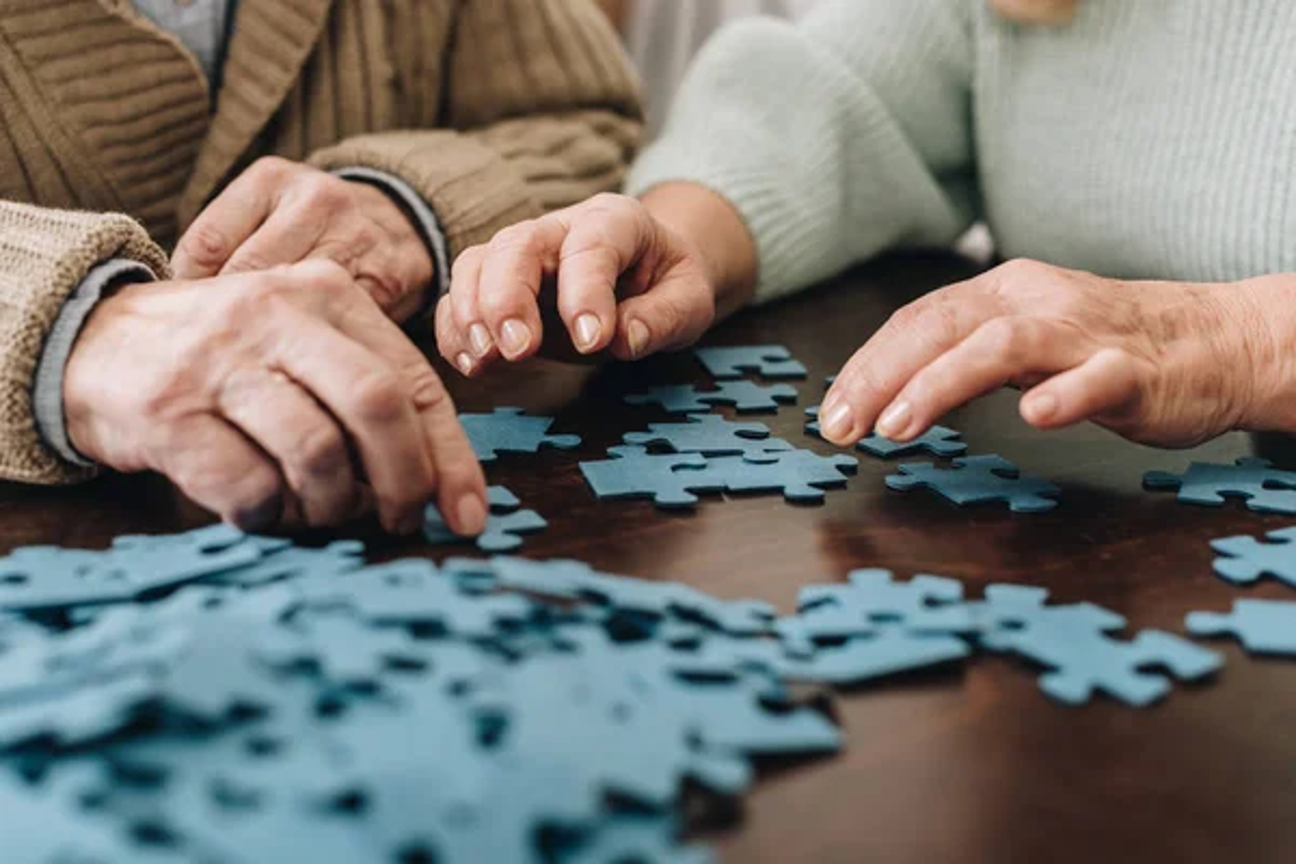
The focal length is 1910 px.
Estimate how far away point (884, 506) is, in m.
0.67
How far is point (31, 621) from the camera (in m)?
0.57
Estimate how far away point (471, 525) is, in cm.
62.1
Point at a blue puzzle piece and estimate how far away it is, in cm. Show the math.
Pixel: (1109, 662)
Edges: (1001, 644), (1215, 670)
Size in the image = sqrt((1215 - 1001)^2 + (670 - 644)^2) = 216 px
True size ≈ 6.3 cm
Depth = focal length * true size / size in the image = 1910 * 6.3 / 216 = 55.7 cm
